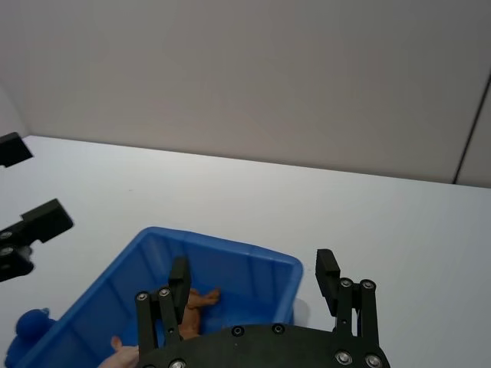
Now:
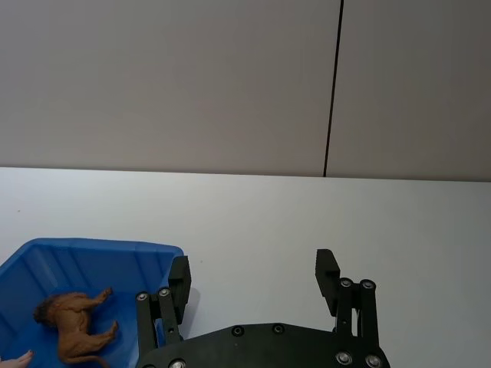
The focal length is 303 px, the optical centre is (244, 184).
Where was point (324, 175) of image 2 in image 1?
[454, 182]
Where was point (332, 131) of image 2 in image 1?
[477, 131]
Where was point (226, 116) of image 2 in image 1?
[342, 108]
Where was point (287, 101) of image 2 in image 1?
[422, 93]
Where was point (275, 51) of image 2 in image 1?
[417, 32]
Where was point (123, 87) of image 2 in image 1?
[234, 72]
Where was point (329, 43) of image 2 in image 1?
out of view
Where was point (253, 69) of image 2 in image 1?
[385, 54]
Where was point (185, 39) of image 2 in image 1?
[307, 20]
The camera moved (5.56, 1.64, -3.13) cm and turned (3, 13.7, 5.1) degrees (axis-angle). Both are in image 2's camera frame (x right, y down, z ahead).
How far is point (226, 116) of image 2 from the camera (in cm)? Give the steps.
Same point in image 1: (342, 108)
Lens distortion: small
Corrected for the turn = (342, 108) rotated by (-3, -13.7, -5.1) degrees = (260, 123)
Disparity in x = 260 - 226 = 34 px
Pixels from centre = 260 - 244 = 16 px
Depth = (focal length * move right - pixels from centre * move ahead) / disparity = (303 * 5.56 - 16 * (-3.13)) / 34 = (1684.68 - (-50.08)) / 34 = 1734.76 / 34 = 51.0 cm
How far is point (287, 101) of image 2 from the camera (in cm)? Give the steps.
Same point in image 1: (422, 93)
Lens distortion: small
Corrected for the turn = (422, 93) rotated by (-3, -13.7, -5.1) degrees = (327, 107)
Disparity in x = 327 - 287 = 40 px
Pixels from centre = 327 - 244 = 83 px
Depth = (focal length * move right - pixels from centre * move ahead) / disparity = (303 * 5.56 - 83 * (-3.13)) / 40 = (1684.68 - (-259.79)) / 40 = 1944.47 / 40 = 48.6 cm
